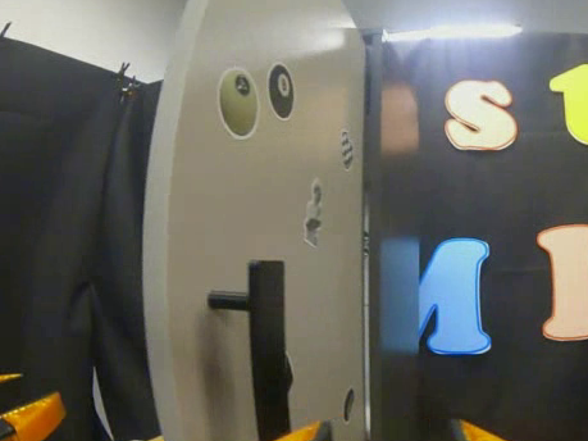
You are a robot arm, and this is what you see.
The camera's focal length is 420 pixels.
- Calculate the distance from the surface at column 195, row 274 to the surface at column 378, row 332.
- 33.1 cm
- What depth would a depth sensor at the camera report for the surface at column 78, row 264?
- 114.0 cm
- how far away is the surface at column 78, row 264 from the surface at column 511, row 203
- 121.4 cm
- Please report the distance between the lens and the surface at column 511, row 203.
- 80.6 cm
